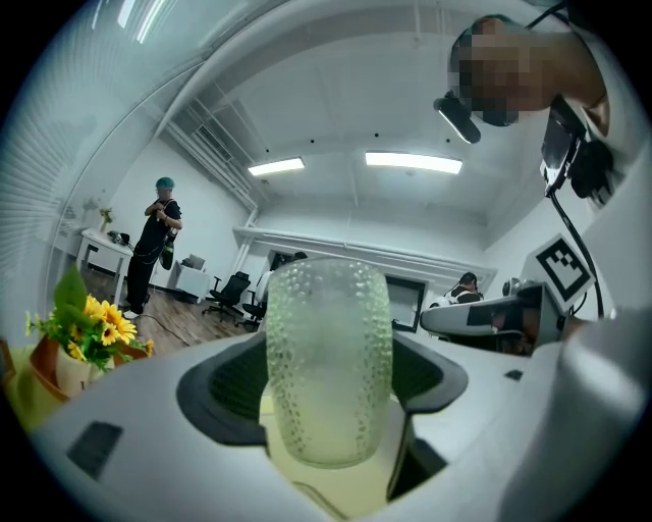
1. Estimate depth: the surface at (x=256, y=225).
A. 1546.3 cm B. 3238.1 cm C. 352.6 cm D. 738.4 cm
C
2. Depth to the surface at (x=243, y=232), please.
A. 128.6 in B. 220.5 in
A
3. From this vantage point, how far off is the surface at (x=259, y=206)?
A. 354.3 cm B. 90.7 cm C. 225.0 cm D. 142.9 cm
A
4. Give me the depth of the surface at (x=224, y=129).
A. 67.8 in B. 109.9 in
A
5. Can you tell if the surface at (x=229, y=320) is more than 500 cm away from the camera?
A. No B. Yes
A
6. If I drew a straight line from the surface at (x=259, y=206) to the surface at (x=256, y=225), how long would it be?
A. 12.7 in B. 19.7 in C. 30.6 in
B
